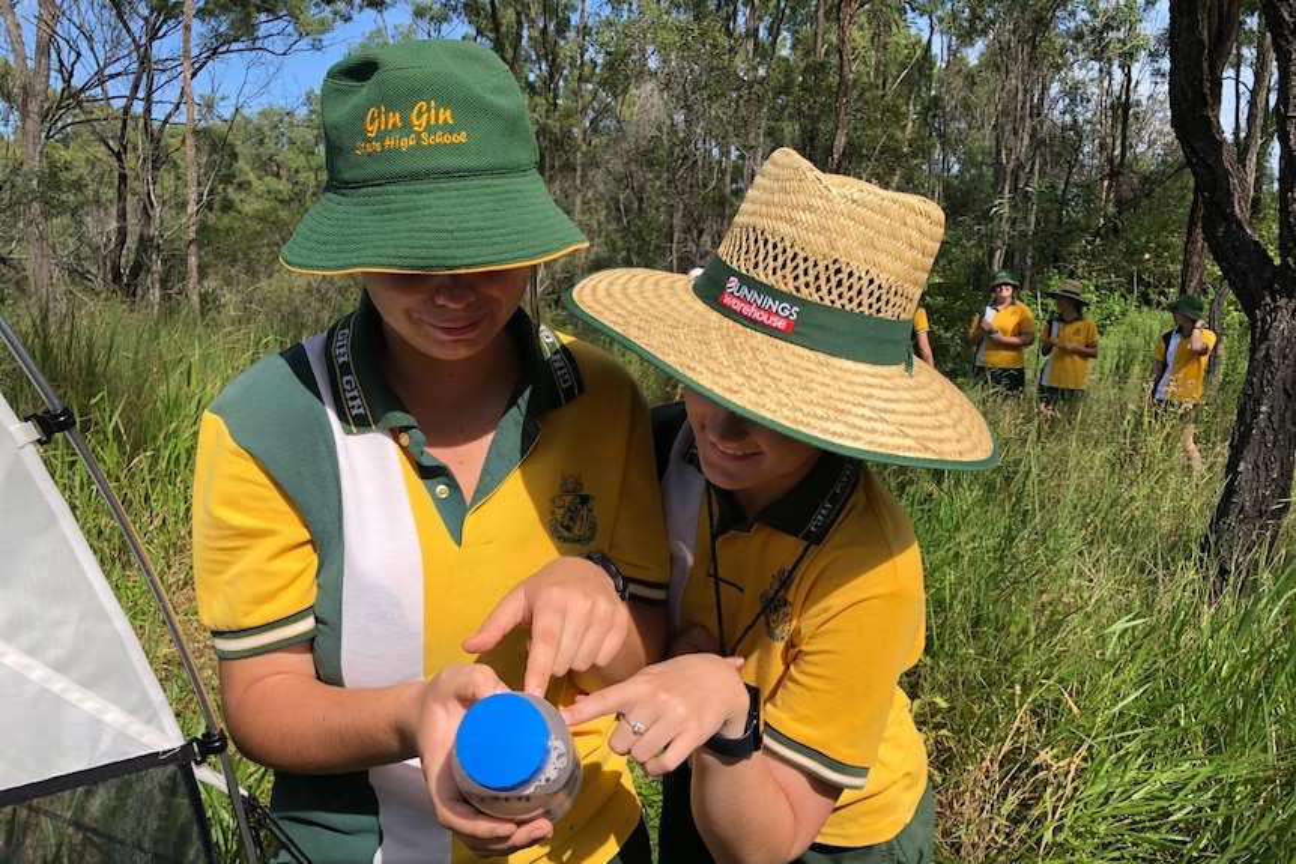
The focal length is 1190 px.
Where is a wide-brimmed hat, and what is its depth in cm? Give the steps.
Location: (806, 320)
Edges: (593, 275), (996, 444)
Size in the image = √((996 − 593)² + (444 − 275)²) = 437 px
Real size ≈ 42.2 cm
Depth = focal length × real size ÷ size in the image = 1190 × 42.2 ÷ 437 = 114.9 cm
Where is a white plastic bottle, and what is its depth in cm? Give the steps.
Location: (516, 758)
Edges: (471, 708), (564, 812)
Size in the image = √((564 − 471)² + (812 − 708)²) = 140 px
Real size ≈ 10.2 cm
Depth = focal length × real size ÷ size in the image = 1190 × 10.2 ÷ 140 = 86.7 cm
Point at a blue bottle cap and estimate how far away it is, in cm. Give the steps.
Location: (502, 741)
Edges: (477, 782), (526, 700)
Size in the image = √((526 − 477)² + (782 − 700)²) = 96 px
Real size ≈ 6.9 cm
Depth = focal length × real size ÷ size in the image = 1190 × 6.9 ÷ 96 = 85.5 cm
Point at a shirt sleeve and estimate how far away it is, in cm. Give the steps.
Location: (247, 550)
Edges: (214, 415), (271, 649)
Size in the image = √((271 − 214)² + (649 − 415)²) = 241 px
Real size ≈ 21.1 cm
Depth = focal length × real size ÷ size in the image = 1190 × 21.1 ÷ 241 = 104.2 cm
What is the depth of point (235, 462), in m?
1.027
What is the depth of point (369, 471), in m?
1.070
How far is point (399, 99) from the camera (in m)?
1.030
